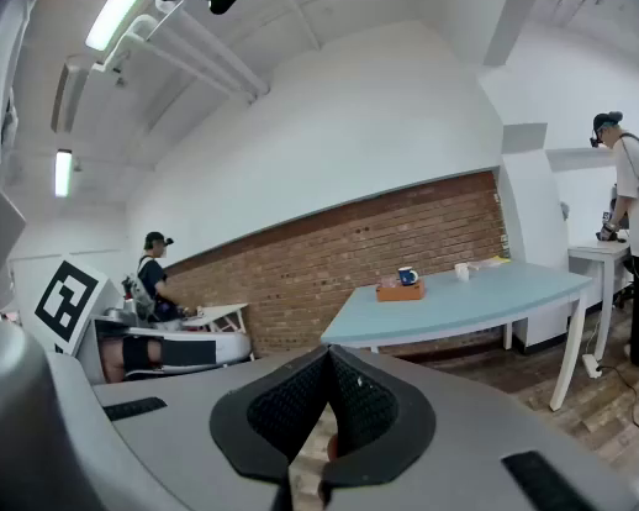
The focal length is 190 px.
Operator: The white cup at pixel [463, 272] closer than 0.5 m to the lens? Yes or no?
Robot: no
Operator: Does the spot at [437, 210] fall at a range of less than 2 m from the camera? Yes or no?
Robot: yes
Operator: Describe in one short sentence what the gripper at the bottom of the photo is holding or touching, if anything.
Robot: A small, mostly hidden reddish-brown object is visible between the jaws, but it's unclear whether they are touching it.
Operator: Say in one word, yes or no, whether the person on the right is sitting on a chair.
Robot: No
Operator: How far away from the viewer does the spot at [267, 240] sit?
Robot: 1.76 m
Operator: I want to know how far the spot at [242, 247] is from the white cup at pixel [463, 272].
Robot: 1.90 m
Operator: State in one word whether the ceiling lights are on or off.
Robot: On
